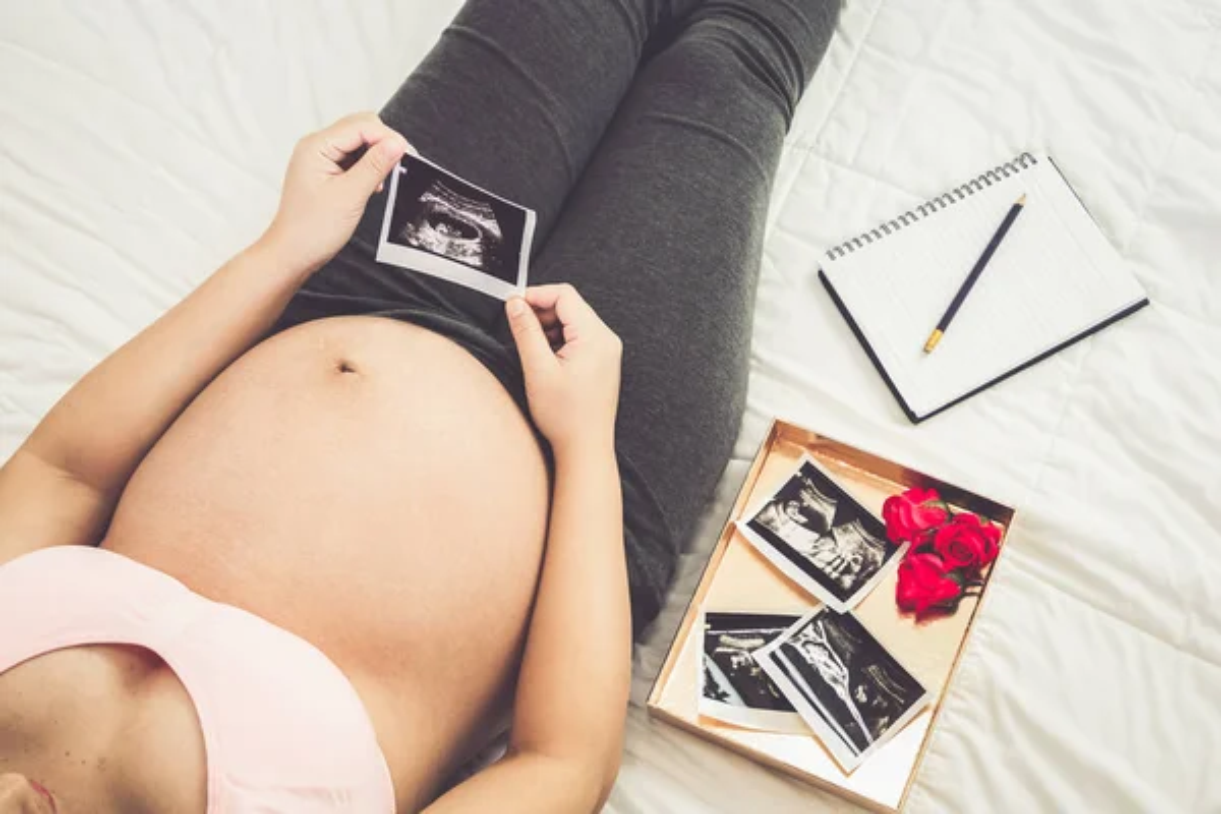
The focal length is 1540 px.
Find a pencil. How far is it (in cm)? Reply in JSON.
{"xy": [973, 275], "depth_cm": 135.4}
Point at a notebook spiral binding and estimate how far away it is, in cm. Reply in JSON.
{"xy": [935, 204], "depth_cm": 139.7}
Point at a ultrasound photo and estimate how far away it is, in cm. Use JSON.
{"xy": [843, 684], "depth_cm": 120.0}
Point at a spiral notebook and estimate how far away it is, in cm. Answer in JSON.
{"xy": [1002, 304], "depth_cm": 135.1}
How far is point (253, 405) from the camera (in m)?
1.133
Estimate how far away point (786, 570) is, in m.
1.246
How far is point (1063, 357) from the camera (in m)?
1.332
